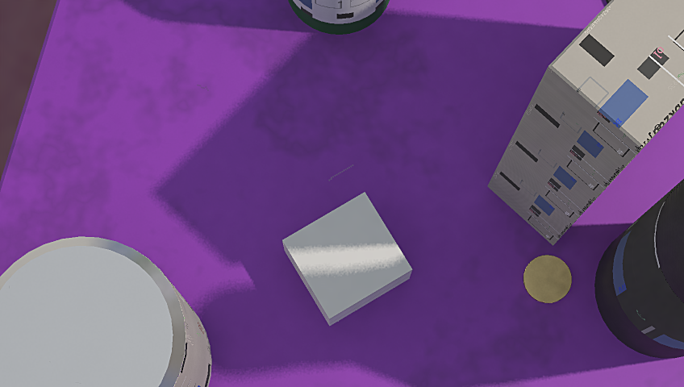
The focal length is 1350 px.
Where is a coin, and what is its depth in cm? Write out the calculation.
Location: (547, 279)
Edge pixels: (530, 262), (564, 296)
Apparent size = sqrt((564 - 530)^2 + (296 - 262)^2) = 48 px
Real size ≈ 2.1 cm
Distance from the camera = focal length * real size / apparent size = 1350 * 2.1 / 48 = 59.1 cm
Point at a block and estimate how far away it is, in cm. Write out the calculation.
Location: (347, 259)
Edge pixels: (305, 283), (389, 233)
Apparent size = sqrt((389 - 305)^2 + (283 - 233)^2) = 98 px
Real size ≈ 4.1 cm
Distance from the camera = focal length * real size / apparent size = 1350 * 4.1 / 98 = 56.5 cm
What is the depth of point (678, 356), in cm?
57.4
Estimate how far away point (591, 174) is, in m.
0.475
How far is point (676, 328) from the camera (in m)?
0.504
